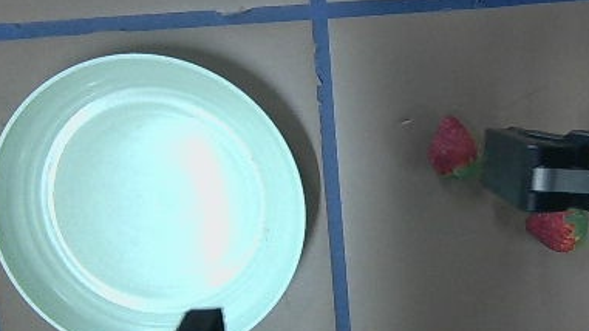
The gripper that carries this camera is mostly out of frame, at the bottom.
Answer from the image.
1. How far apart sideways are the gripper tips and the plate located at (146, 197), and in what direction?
176 mm left
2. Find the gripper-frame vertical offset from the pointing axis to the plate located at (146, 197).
54 mm down
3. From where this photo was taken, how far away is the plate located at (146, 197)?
469 mm
